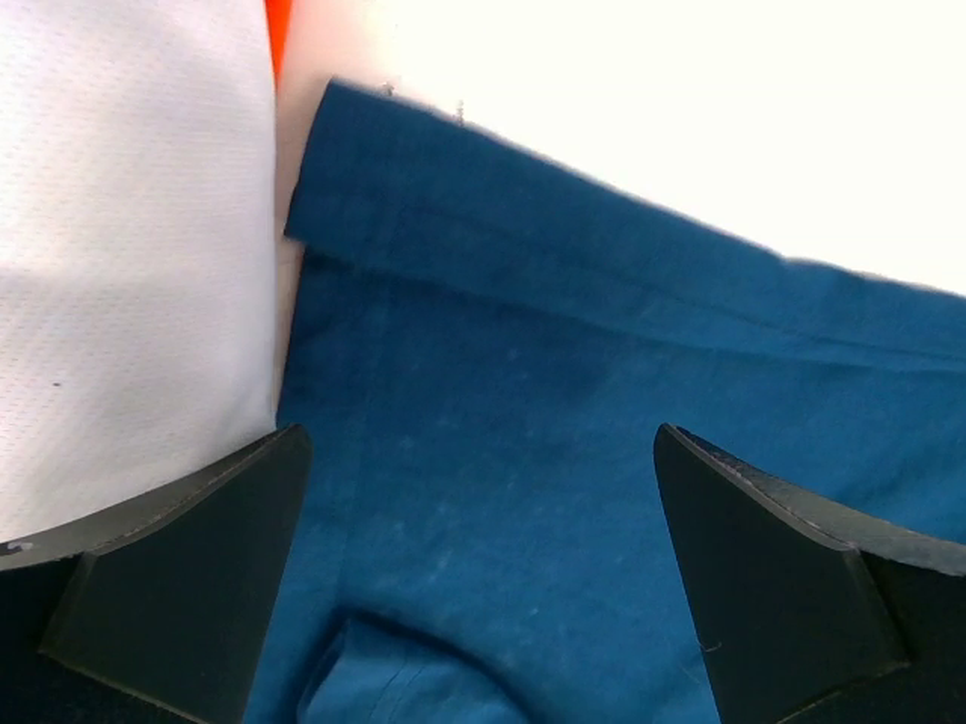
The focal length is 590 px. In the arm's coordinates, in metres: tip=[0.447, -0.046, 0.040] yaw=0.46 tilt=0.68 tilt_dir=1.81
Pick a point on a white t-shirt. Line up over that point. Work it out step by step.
White t-shirt: at (121, 272)
Where the gripper would land: (463, 405)
Offset right in the image ≈ -0.065 m
Offset up in the image ≈ 0.044 m
Image right, in the arm's axes = (cos(yaw), sin(yaw)) = (cos(0.46), sin(0.46)) = (0.896, 0.444)
Image up, in the arm's axes = (-sin(yaw), cos(yaw)) = (-0.444, 0.896)
Move = offset right × image right + offset up × image up = -0.065 × (0.896, 0.444) + 0.044 × (-0.444, 0.896) = (-0.078, 0.011) m
New position = tip + move = (0.447, -0.046) + (-0.078, 0.011) = (0.369, -0.035) m
Length of the move = √((-0.078)² + 0.011²) = 0.079 m
Lined up before the move (within 0.02 m)? 0.079 ≥ 0.02, so no
